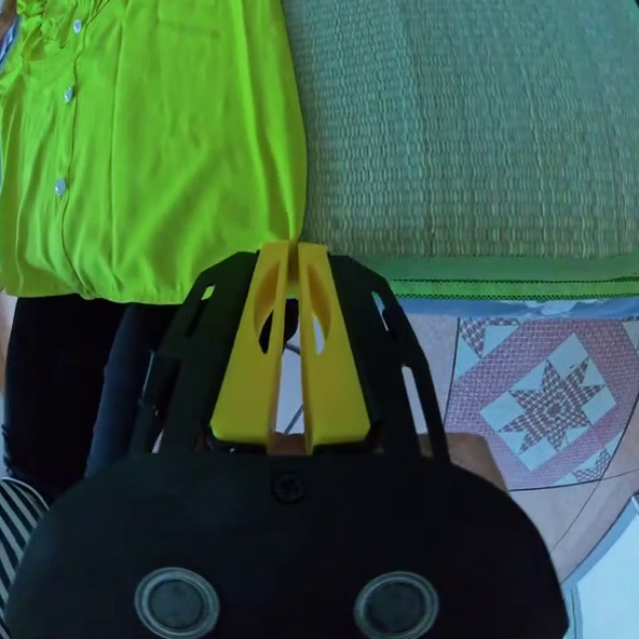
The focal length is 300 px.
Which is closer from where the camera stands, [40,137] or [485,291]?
[485,291]

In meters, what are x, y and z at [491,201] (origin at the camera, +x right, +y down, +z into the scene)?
(0.133, -0.083, 0.198)

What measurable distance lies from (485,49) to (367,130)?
0.126 metres

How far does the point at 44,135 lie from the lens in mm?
327

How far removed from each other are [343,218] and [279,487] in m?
0.212

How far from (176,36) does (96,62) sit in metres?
0.190

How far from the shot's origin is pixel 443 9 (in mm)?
153

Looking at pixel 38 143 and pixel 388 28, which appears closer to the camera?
pixel 388 28

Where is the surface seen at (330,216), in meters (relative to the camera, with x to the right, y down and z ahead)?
(0.010, -0.082, 0.235)

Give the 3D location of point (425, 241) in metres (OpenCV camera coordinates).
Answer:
(0.083, -0.057, 0.220)

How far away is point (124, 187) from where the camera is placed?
274 millimetres

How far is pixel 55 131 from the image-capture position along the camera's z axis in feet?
1.030

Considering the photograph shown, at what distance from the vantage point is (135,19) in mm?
223

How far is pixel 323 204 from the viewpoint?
0.234 m

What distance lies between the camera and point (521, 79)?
6.28 inches

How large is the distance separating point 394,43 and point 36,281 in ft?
2.033

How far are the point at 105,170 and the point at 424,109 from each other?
1.201ft

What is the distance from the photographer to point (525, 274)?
0.209 meters

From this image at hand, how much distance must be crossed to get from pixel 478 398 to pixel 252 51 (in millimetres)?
1246

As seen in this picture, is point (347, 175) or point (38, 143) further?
point (38, 143)

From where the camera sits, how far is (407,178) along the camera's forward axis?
0.209 m
